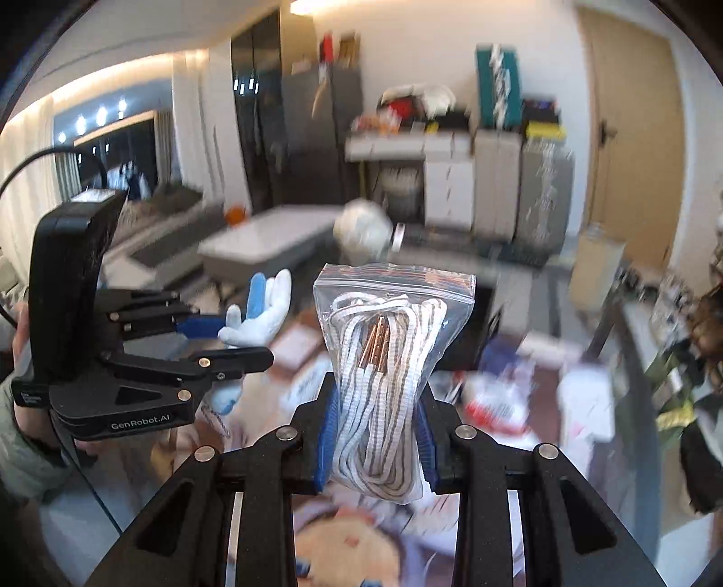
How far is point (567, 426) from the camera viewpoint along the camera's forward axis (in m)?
0.22

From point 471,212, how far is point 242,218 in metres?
2.18

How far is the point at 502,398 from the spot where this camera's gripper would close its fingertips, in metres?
0.13

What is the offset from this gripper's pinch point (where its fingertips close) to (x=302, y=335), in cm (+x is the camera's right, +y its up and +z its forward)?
(-10.0, 0.6, 24.4)

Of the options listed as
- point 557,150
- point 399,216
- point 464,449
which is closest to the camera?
point 464,449

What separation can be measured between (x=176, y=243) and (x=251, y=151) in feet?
5.14

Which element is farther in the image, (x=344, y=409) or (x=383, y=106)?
(x=383, y=106)

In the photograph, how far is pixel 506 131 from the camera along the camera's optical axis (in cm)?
129.1

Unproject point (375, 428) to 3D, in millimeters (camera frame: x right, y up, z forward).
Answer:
(0, -48, 108)

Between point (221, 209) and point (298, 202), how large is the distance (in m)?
0.83

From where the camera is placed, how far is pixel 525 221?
4.912 ft

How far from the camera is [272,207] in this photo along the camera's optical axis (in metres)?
2.64

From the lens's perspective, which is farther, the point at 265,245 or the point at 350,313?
the point at 265,245

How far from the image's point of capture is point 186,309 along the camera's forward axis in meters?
0.16

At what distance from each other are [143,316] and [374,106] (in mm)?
2532

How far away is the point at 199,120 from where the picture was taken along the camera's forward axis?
2257mm

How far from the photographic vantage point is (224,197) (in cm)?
286.7

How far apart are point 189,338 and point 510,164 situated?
177.8cm

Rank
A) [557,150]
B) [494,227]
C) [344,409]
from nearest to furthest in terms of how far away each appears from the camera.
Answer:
[344,409], [557,150], [494,227]

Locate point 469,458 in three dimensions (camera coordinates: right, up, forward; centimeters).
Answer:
(2.7, -4.2, 7.0)

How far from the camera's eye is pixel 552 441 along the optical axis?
0.679ft

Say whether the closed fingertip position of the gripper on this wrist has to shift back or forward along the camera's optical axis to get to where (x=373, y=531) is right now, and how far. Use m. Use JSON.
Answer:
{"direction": "forward", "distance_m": 0.036}

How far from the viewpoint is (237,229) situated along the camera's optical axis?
1.26m

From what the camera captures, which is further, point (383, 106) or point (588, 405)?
point (383, 106)

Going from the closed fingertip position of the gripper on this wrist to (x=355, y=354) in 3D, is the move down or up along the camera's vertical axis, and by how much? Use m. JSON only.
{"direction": "up", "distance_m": 0.019}

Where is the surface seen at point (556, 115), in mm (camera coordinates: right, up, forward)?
(1106, 1208, 1098)

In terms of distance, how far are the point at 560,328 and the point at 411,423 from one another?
348 millimetres
